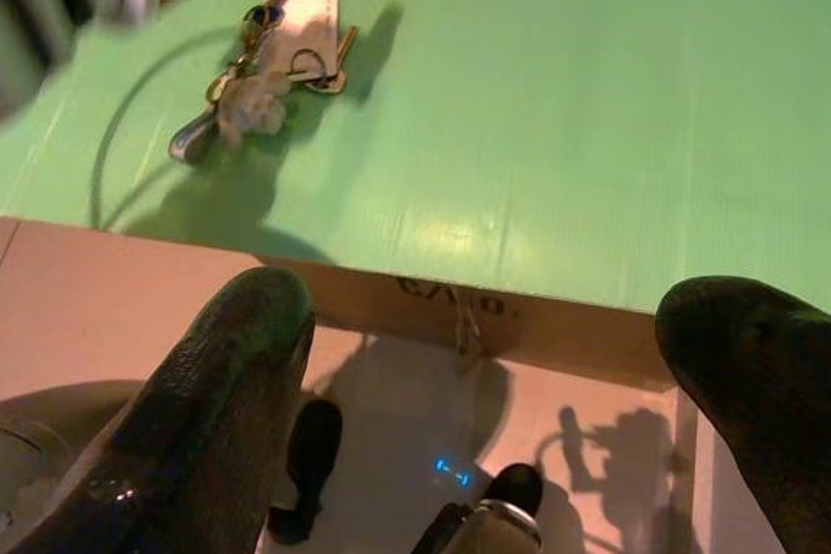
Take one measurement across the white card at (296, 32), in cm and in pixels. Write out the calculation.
Actual size ~ 4.3 cm
Edge pixels: (272, 32), (337, 32)
Size in pixels = 337 - 272 = 65 px
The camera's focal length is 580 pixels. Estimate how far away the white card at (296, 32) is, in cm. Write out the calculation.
Distance = focal length * actual size / size in pixels = 580 * 4.3 / 65 = 38.4 cm
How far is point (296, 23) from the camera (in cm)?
36.9
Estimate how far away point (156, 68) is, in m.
0.379
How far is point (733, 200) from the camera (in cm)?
30.4
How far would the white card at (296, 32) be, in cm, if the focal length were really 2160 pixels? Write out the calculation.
Distance = focal length * actual size / size in pixels = 2160 * 4.3 / 65 = 142.9 cm
